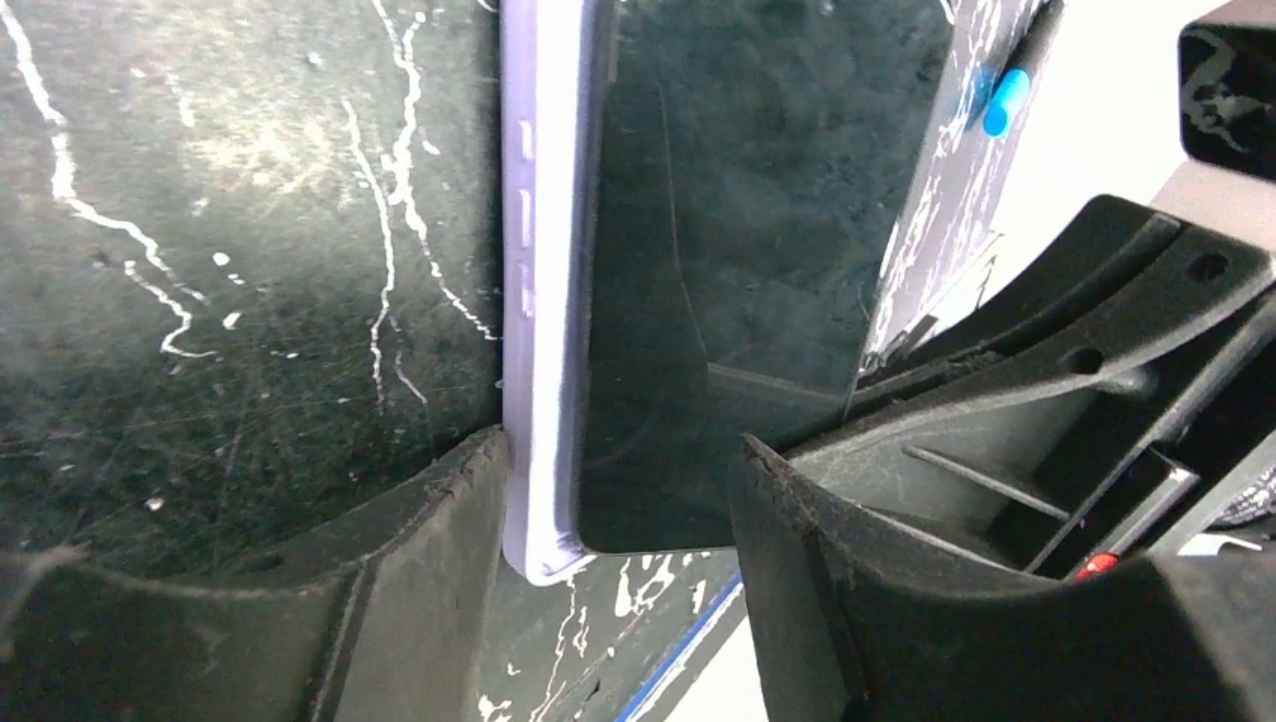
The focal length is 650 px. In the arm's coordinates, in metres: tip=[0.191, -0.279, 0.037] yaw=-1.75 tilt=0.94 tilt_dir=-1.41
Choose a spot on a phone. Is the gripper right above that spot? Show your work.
Phone: at (555, 33)
Where the gripper would land: (593, 432)
Error right in the image: about 0.001 m
Error up in the image: about 0.084 m
Image right, in the arm's axes = (cos(yaw), sin(yaw)) = (cos(-1.75), sin(-1.75)) = (-0.178, -0.984)
Image up, in the arm's axes = (-sin(yaw), cos(yaw)) = (0.984, -0.178)
Move = error right * image right + error up * image up = 0.001 * (-0.178, -0.984) + 0.084 * (0.984, -0.178) = (0.082, -0.016) m
Goal = tip + move = (0.191, -0.279) + (0.082, -0.016) = (0.273, -0.295) m
Distance to move = sqrt(0.082^2 + (-0.016)^2) = 0.084 m
Lined up (within 0.02 m)? 0.084 >= 0.02, so no
